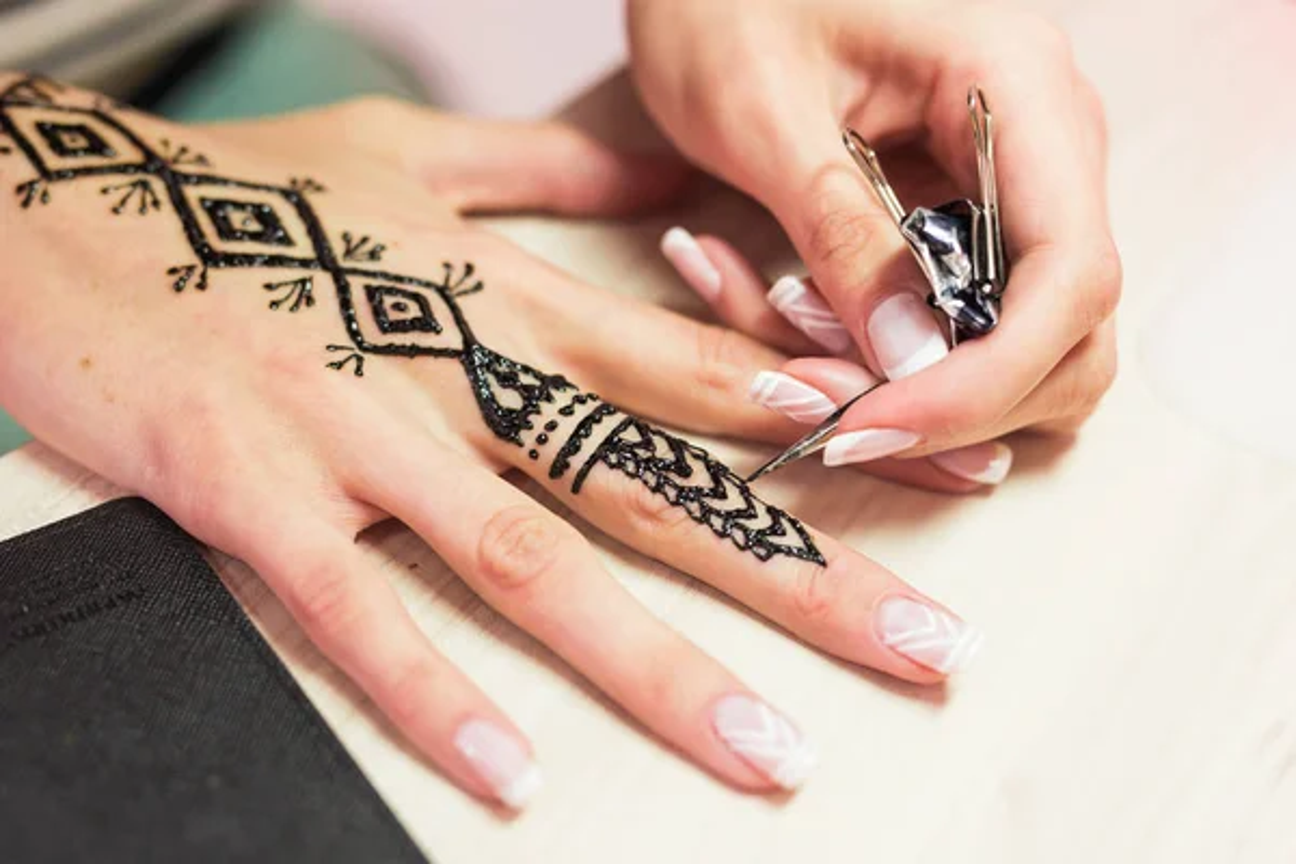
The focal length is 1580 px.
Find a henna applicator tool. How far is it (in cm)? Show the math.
Pixel: (938, 255)
Opposite edges: (752, 480), (986, 104)
Apparent size = √((986 - 752)² + (480 - 104)²) = 443 px
Physical size ≈ 6.3 cm
Distance = focal length · physical size / apparent size = 1580 · 6.3 / 443 = 22.5 cm
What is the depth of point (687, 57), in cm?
27.7
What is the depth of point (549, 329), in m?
0.260
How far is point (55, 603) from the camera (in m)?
0.217
